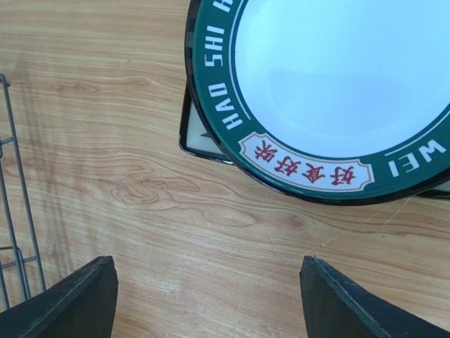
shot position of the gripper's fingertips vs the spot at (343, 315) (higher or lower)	Higher
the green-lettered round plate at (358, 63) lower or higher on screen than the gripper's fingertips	Higher
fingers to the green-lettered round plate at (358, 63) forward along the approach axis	17.8 cm
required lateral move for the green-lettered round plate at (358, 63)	Right
